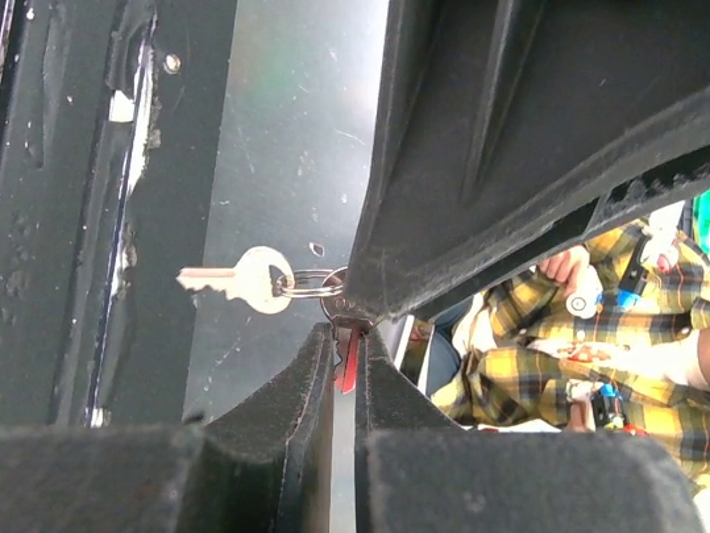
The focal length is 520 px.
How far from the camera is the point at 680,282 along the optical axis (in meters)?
0.95

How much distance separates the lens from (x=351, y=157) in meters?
0.49

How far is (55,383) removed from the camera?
0.25 m

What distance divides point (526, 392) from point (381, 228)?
830 millimetres

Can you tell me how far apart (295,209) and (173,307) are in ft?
0.46

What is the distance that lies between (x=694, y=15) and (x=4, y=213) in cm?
25.2

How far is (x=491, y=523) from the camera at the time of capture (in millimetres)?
30

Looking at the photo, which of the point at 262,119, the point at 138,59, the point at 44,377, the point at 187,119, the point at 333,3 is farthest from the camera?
the point at 333,3

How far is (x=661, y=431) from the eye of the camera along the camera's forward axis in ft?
2.73

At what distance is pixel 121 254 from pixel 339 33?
0.960 feet

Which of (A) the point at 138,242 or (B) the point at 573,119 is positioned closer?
(B) the point at 573,119

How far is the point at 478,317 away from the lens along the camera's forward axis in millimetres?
967

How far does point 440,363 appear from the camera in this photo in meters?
0.82

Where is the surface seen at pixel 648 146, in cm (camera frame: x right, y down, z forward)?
(4.6, -1.9, 7.9)

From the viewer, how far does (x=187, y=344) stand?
319 mm

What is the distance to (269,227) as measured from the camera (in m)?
0.39

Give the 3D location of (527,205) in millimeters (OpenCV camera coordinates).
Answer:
(32, -11, 95)

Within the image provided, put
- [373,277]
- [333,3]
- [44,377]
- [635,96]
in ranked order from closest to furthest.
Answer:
[635,96]
[373,277]
[44,377]
[333,3]

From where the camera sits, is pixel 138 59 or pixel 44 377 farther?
pixel 138 59

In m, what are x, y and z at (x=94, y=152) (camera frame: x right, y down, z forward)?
(-0.129, -0.057, 0.258)

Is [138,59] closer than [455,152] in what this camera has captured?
No

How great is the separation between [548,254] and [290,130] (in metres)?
0.31

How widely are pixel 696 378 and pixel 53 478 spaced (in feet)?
3.54
